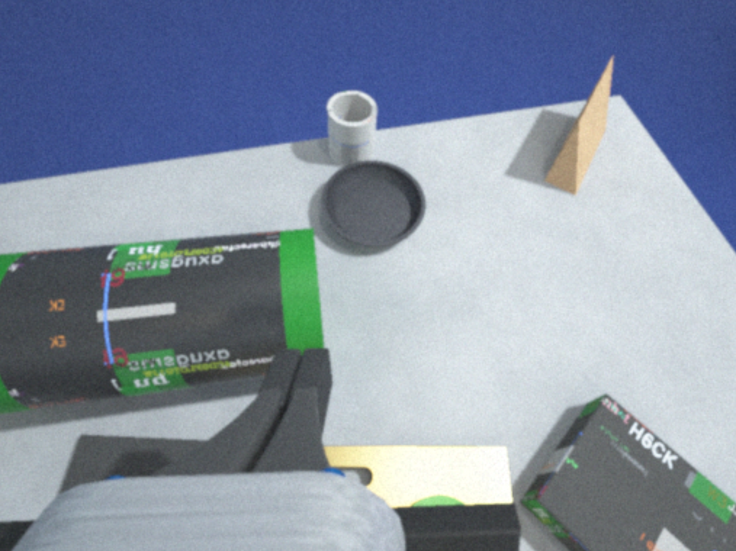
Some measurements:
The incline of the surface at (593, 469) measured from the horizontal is 0 deg.
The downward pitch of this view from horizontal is 63 deg.
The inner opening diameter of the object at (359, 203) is 6 centimetres.
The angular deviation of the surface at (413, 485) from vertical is 90 deg.
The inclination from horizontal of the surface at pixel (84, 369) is 55 deg.
